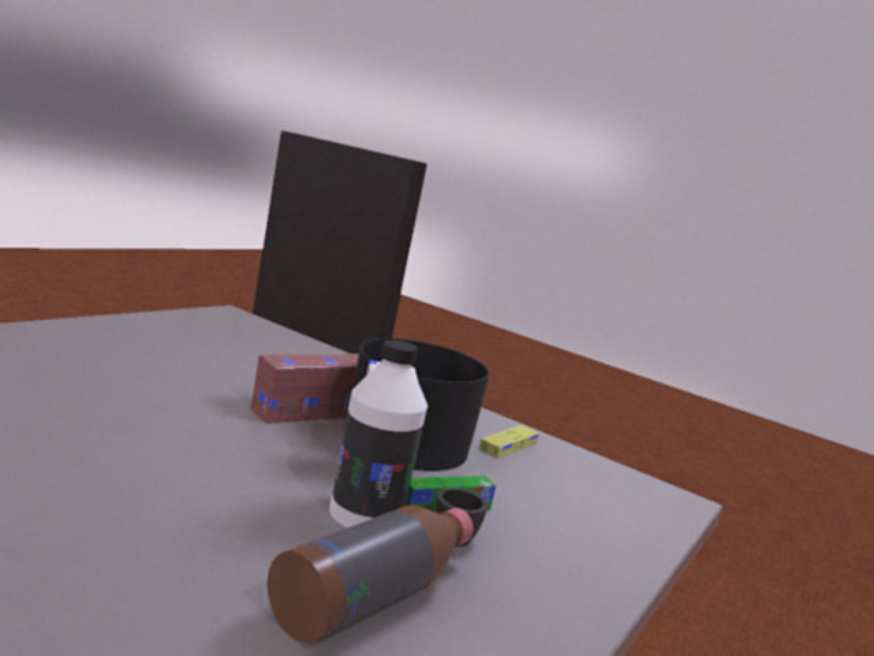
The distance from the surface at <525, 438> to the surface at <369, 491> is 33 centimeters.
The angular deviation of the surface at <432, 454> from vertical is 2 deg.
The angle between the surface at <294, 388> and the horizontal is 90 deg.
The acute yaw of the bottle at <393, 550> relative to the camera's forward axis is 36 deg.
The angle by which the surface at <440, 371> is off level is 89 deg.
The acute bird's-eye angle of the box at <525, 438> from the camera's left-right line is 53 deg.
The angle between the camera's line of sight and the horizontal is 13 deg.
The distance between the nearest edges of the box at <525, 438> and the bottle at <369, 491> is 20 centimeters.
